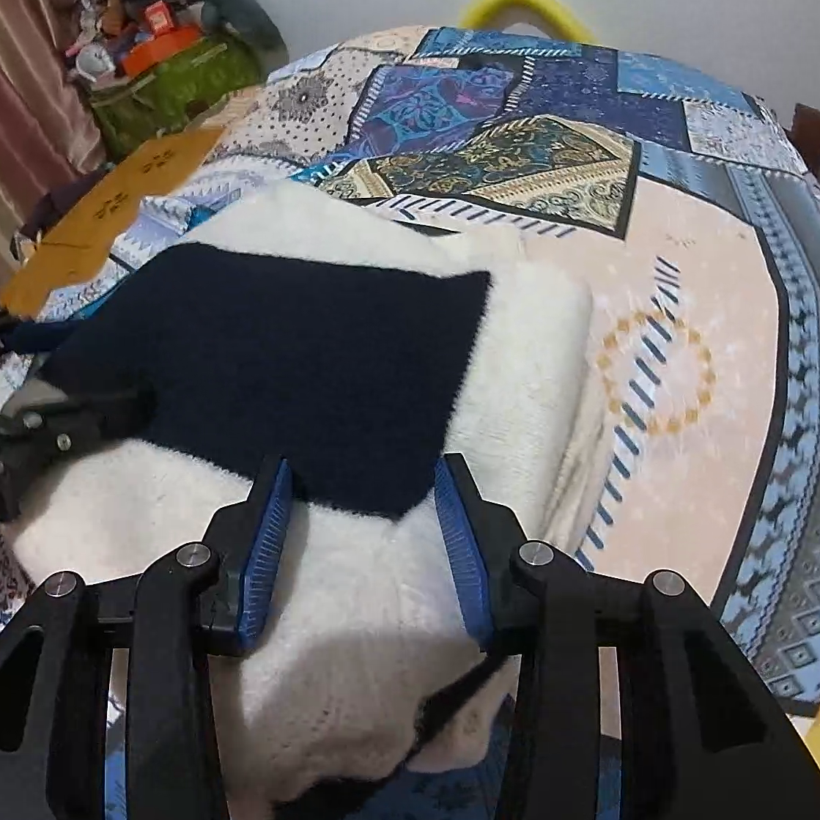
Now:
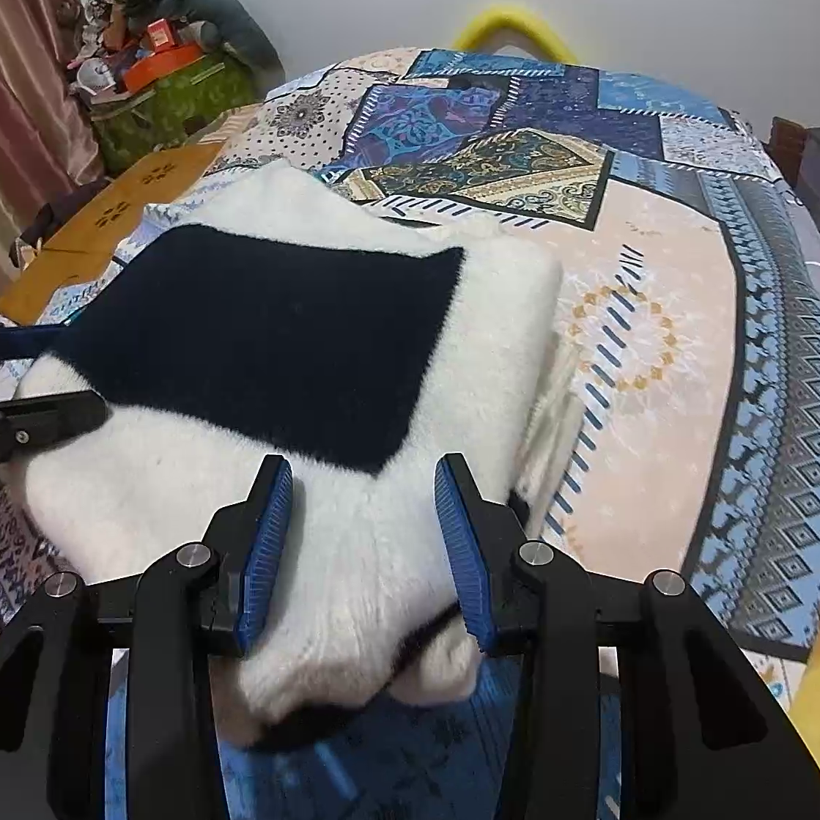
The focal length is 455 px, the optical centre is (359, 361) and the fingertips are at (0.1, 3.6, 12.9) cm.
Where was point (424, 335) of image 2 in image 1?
[449, 372]
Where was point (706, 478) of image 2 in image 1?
[735, 531]
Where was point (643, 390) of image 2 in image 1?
[676, 435]
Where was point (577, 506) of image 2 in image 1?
[598, 563]
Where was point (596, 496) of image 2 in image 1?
[619, 551]
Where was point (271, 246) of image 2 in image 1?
[282, 263]
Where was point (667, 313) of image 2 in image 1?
[707, 343]
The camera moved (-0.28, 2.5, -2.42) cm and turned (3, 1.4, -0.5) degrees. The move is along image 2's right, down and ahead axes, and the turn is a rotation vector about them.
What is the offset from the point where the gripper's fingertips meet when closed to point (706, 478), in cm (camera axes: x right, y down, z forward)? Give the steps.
Match in image 1: (735, 531)
Lens distortion: too large to triangulate
Depth by eye: about 14.7 cm
Right of the camera: about 14.8 cm
Down from the camera: about 5.0 cm
Offset = (right, down, depth) - fingertips = (14.8, 5.0, 14.7) - (0.1, 3.6, 12.9) = (14.7, 1.4, 1.8) cm
Between the fingers? no
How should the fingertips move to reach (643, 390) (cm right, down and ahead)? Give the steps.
Match in image 1: (676, 435)
Lens distortion: too large to triangulate
Depth by eye: about 17.4 cm
Right of the camera: about 12.7 cm
Down from the camera: about 1.3 cm
Offset = (right, down, depth) - fingertips = (12.7, 1.3, 17.4) - (0.1, 3.6, 12.9) = (12.6, -2.3, 4.5) cm
Between the fingers? no
